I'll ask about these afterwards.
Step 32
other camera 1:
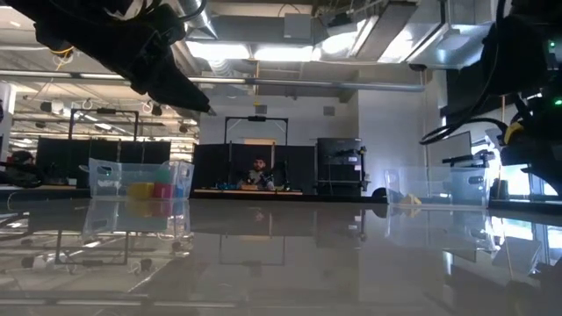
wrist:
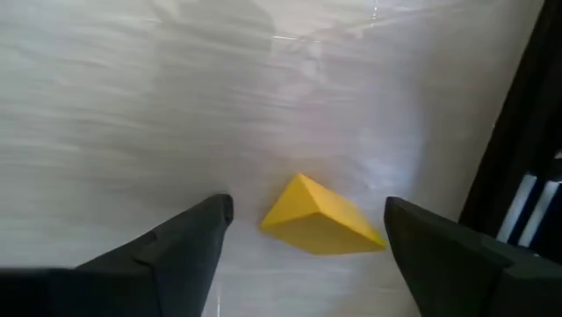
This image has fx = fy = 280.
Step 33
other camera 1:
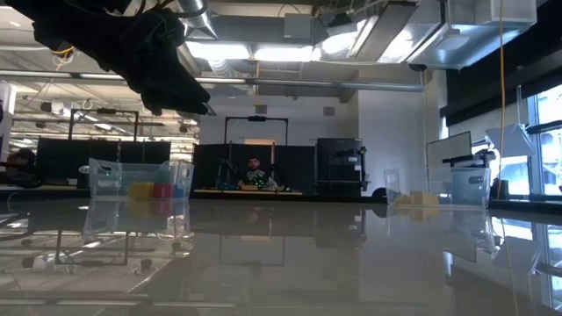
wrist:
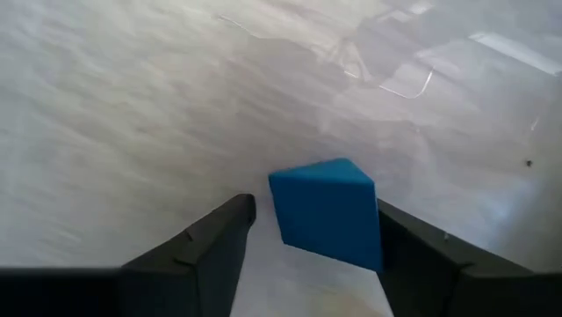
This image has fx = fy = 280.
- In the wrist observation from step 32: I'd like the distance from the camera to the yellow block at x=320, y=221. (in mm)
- Approx. 96 millimeters
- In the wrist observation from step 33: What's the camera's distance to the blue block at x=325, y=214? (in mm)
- Approx. 86 millimeters
